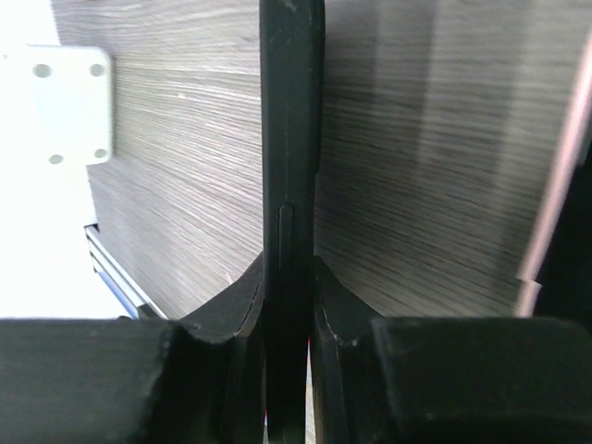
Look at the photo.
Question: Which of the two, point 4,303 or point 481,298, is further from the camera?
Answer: point 4,303

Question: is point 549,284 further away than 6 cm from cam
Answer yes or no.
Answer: yes

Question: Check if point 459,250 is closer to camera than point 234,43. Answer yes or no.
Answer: yes

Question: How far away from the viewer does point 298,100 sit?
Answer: 7.2 cm

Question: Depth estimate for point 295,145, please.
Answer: 7.6 cm

